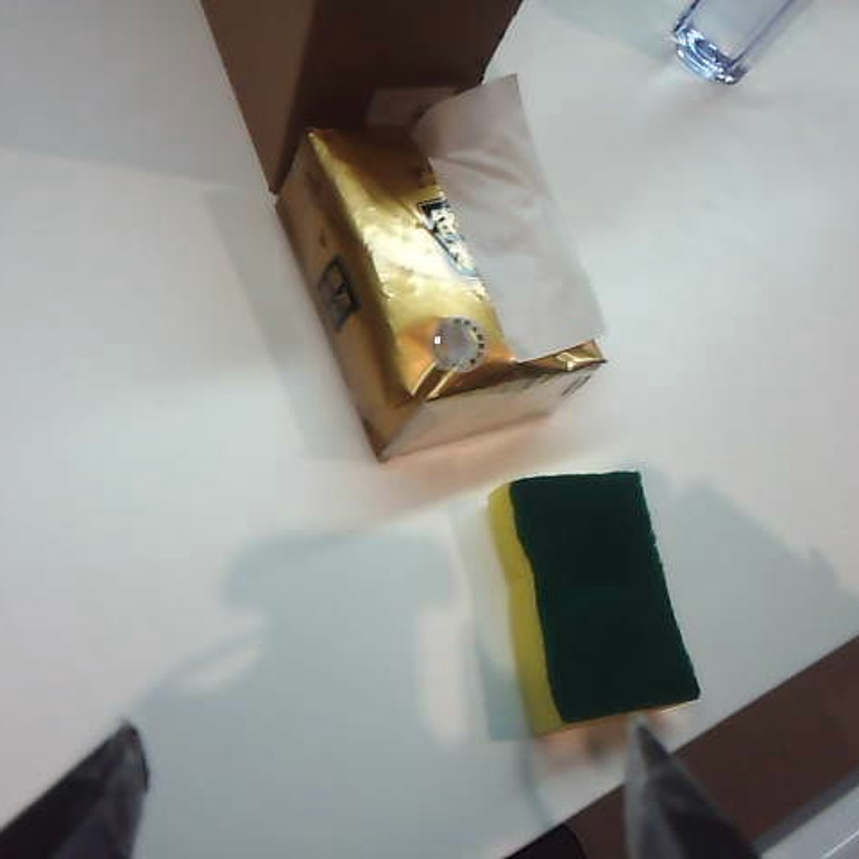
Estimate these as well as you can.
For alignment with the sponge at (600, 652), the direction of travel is right.
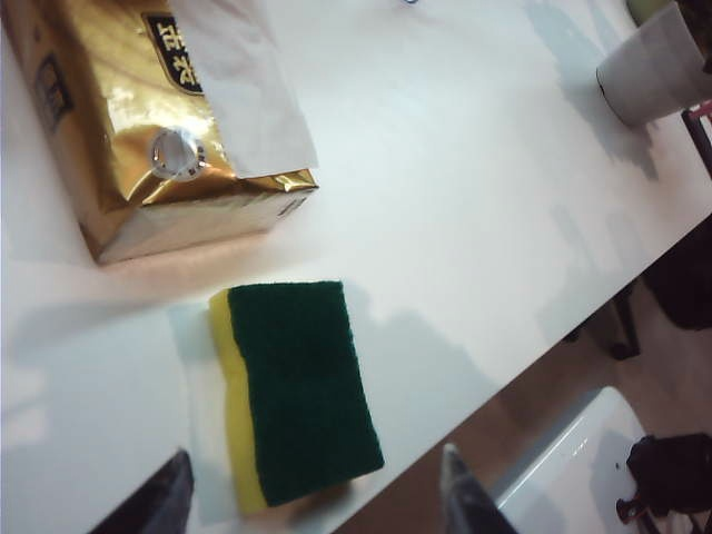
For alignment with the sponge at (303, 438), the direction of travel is left.
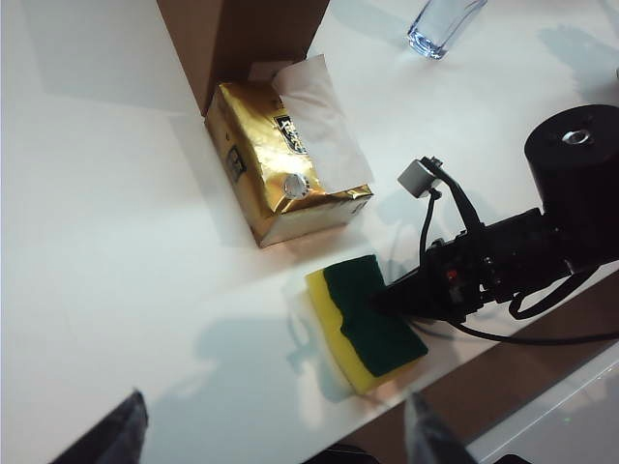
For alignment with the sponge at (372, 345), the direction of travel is right.
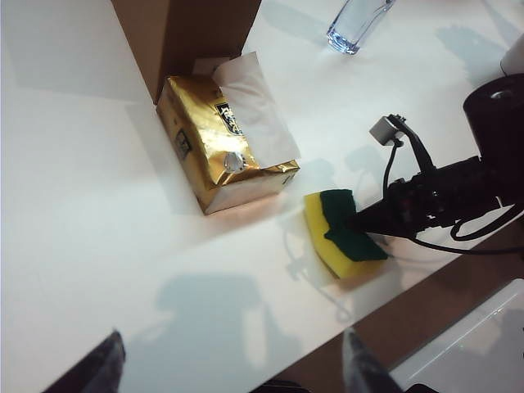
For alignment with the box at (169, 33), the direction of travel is left.
